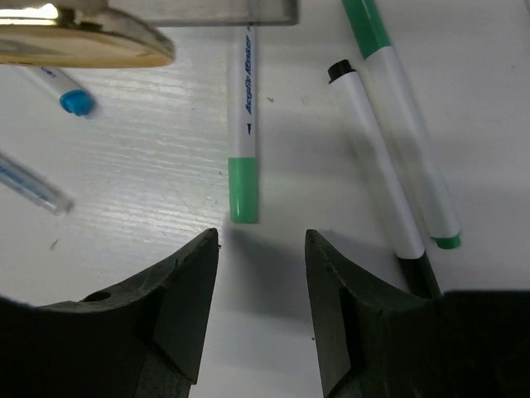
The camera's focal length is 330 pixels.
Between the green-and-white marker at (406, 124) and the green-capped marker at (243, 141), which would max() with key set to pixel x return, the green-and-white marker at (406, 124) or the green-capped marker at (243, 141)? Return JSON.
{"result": "the green-and-white marker"}
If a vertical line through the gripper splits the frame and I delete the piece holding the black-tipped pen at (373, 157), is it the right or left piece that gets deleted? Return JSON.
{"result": "right"}
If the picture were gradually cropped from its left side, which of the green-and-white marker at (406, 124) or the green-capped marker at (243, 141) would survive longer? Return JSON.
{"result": "the green-and-white marker"}
